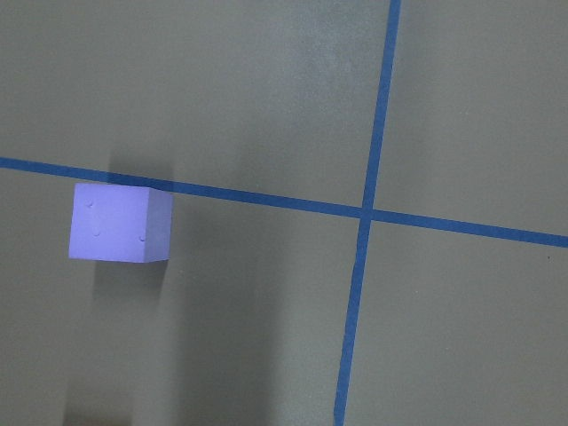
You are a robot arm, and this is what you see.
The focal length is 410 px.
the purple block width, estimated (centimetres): 7.9
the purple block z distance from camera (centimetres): 32.5
